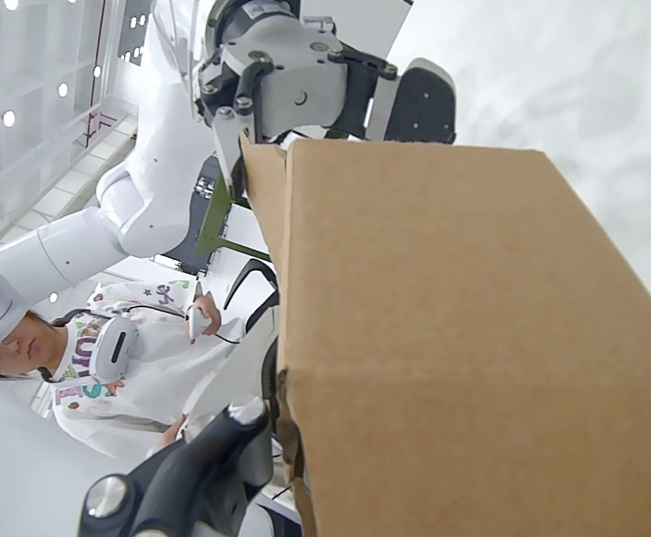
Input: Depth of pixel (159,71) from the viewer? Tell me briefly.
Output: Pixel (159,71) is at a depth of 33.7 cm.
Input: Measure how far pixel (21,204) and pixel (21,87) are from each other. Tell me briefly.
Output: The distance separating pixel (21,204) and pixel (21,87) is roughly 174.2 cm.
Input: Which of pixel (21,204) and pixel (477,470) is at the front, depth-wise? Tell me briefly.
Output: Between pixel (21,204) and pixel (477,470), the one more in the foreground is pixel (477,470).
